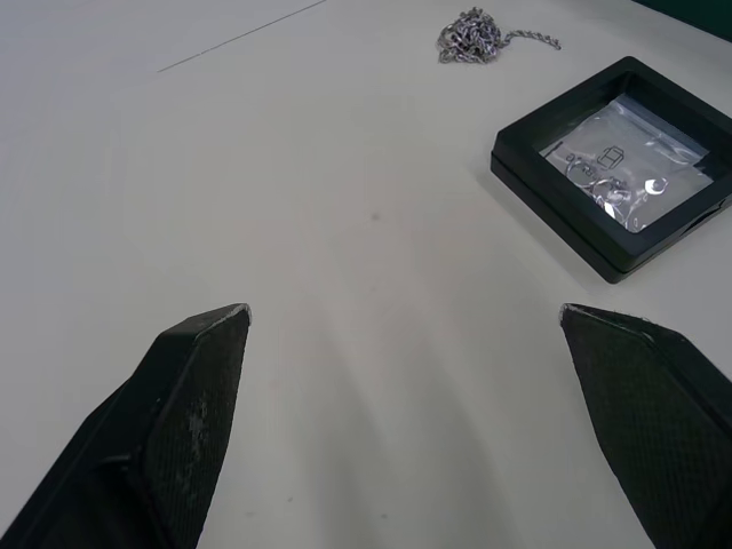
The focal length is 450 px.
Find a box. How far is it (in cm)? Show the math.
Location: (615, 251)
Edges: (542, 218), (707, 105)
Apparent size = sqrt((707 - 542)^2 + (218 - 105)^2) = 200 px
Physical size: about 7.3 cm
Distance from the camera = focal length * physical size / apparent size = 450 * 7.3 / 200 = 16.4 cm
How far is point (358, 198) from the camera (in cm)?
19.7
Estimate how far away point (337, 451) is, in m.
0.15
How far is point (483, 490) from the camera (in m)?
0.14
